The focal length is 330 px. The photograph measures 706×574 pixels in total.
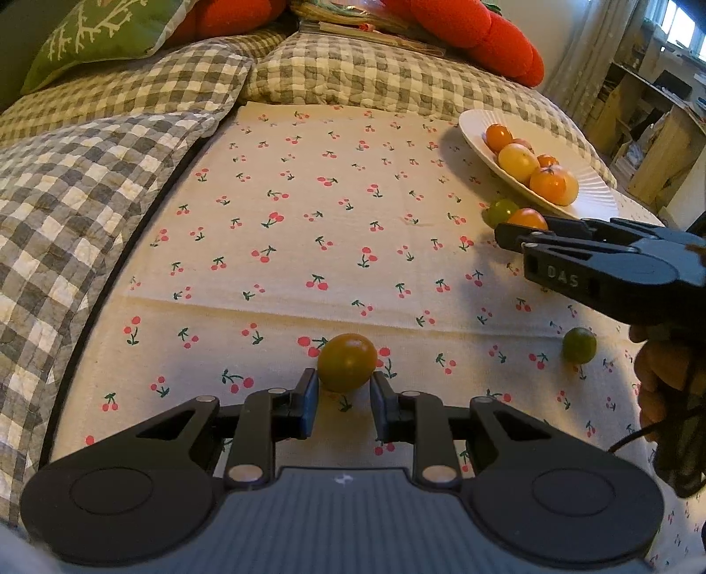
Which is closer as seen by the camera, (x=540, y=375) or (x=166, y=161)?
(x=540, y=375)

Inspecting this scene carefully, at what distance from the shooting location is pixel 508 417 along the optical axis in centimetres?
8.0

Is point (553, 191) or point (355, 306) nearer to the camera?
point (355, 306)

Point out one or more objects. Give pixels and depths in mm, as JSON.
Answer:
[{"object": "olive tomato", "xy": [347, 362], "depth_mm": 147}]

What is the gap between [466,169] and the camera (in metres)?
0.317

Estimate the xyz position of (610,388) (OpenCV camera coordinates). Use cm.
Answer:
(20.8, 6.7, 18.6)

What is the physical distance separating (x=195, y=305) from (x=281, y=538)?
169mm

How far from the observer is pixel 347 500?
5.4 cm

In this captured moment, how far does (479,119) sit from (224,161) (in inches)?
11.44

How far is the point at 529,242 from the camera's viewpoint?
0.168 meters

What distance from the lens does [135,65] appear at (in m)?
0.282

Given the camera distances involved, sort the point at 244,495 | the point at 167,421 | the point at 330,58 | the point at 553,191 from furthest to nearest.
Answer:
the point at 330,58
the point at 553,191
the point at 167,421
the point at 244,495

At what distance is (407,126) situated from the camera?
0.339 meters

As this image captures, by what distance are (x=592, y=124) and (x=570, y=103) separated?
0.220 m

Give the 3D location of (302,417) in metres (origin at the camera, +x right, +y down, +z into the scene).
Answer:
(-0.013, 0.037, 0.102)

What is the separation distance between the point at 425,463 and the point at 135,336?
0.178 m

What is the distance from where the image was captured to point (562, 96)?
4.983ft

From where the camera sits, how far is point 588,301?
0.112 metres
